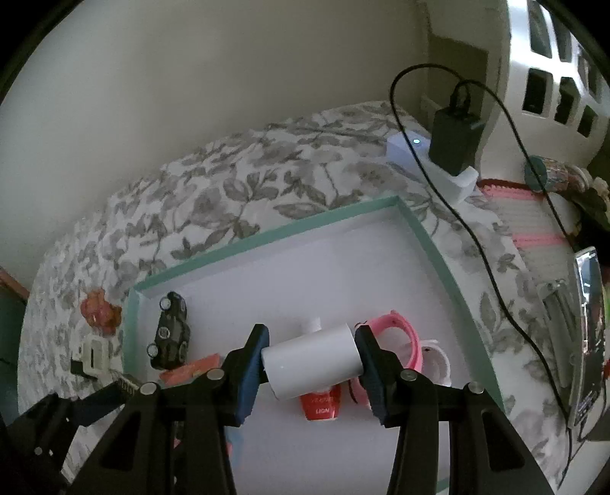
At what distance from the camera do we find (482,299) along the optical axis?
16.1cm

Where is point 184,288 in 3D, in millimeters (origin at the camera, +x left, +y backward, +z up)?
(130, -220, -21)

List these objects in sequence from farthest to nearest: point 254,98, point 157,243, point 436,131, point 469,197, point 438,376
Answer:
point 254,98 > point 157,243 > point 469,197 > point 436,131 > point 438,376

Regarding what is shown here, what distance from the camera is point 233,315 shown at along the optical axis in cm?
19.6

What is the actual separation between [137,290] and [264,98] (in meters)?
0.41

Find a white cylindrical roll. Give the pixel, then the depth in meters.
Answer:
(311, 364), 0.094 meters

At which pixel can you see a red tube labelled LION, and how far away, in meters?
[320,406], 0.132 meters

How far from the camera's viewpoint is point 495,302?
0.512ft

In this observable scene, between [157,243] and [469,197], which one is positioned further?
[157,243]

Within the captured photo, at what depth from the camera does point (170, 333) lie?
0.553ft

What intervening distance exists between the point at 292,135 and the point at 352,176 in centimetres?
15.0

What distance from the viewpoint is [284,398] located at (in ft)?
0.30

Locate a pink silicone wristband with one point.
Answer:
[404,339]

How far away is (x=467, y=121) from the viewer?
14.4 centimetres

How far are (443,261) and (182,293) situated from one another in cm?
24.2

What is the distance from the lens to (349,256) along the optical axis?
20.4 centimetres

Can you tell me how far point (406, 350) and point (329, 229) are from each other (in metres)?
0.12

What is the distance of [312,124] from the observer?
343 mm

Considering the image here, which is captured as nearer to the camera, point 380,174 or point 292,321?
point 292,321

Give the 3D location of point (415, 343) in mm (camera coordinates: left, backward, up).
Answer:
(-64, -126, -45)
